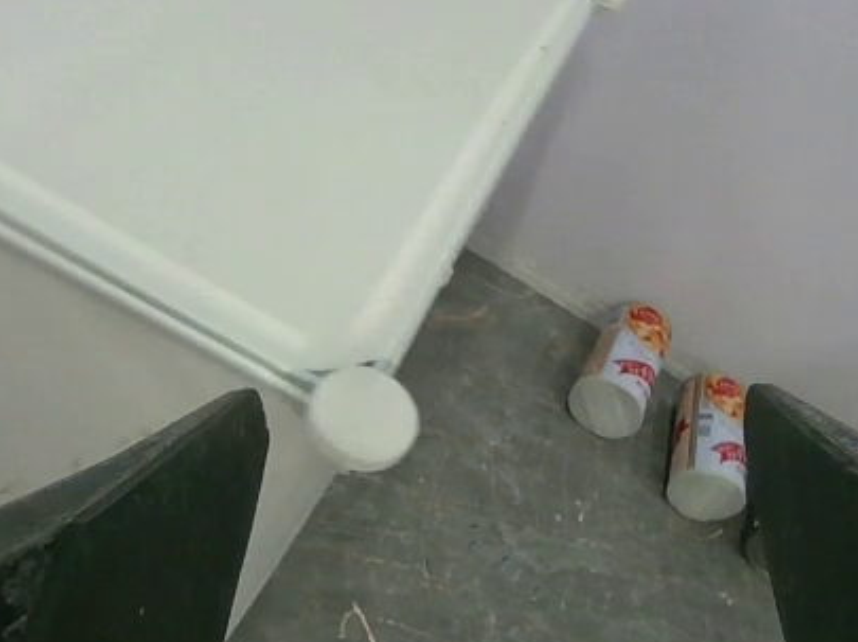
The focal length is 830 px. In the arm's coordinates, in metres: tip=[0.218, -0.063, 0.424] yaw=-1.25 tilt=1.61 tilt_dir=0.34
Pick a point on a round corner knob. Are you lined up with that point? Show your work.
Round corner knob: pixel (363, 412)
Going straight down, the gripper lands at: (313, 611)
Error right in the picture ≈ 0.005 m
Error up in the picture ≈ 0.064 m
Picture right, in the arm's axes = (cos(yaw), sin(yaw)) = (cos(-1.25), sin(-1.25)) = (0.315, -0.949)
Picture up, in the arm's axes = (-sin(yaw), cos(yaw)) = (0.949, 0.315)
Move = error right × picture right + error up × picture up = 0.005 × (0.315, -0.949) + 0.064 × (0.949, 0.315) = (0.062, 0.015) m
Goal = tip + move = (0.218, -0.063) + (0.062, 0.015) = (0.280, -0.048) m
Distance to move = √(0.062² + 0.015²) = 0.064 m
Lined up (within 0.02 m)? 0.064 ≥ 0.02, so no
